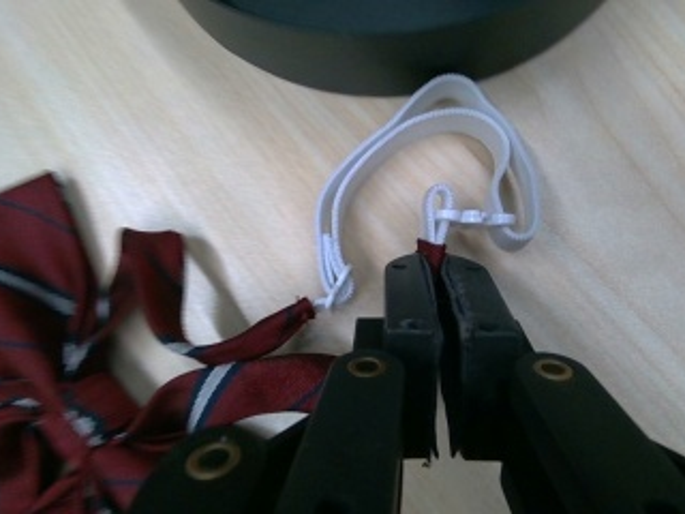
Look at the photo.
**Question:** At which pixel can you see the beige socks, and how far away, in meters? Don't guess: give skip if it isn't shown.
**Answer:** skip

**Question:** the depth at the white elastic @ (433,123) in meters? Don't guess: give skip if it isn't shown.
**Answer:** 0.118m

